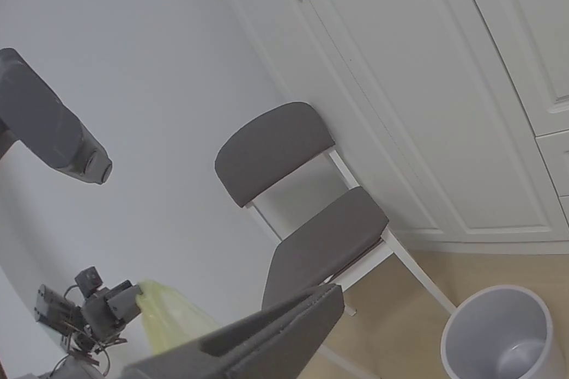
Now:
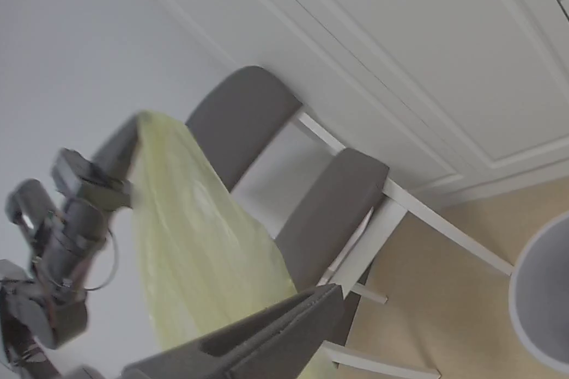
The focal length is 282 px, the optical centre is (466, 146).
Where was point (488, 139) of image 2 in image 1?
[467, 212]
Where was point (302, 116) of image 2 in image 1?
[332, 152]
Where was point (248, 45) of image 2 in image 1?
[303, 86]
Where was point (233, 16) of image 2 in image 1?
[298, 62]
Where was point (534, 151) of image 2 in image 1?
[501, 230]
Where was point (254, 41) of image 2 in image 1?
[310, 86]
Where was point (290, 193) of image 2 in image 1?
[300, 203]
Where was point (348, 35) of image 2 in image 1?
[383, 111]
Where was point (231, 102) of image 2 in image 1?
[280, 126]
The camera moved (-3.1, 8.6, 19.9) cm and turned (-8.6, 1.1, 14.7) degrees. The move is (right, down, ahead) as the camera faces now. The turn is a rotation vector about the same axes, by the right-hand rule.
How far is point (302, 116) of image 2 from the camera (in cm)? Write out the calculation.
Match in image 1: (332, 152)
Lens distortion: too large to triangulate
Depth ≈ 68.9 cm
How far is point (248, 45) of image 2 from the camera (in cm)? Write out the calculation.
Match in image 1: (303, 86)
Lens distortion: too large to triangulate
Depth ≈ 57.8 cm
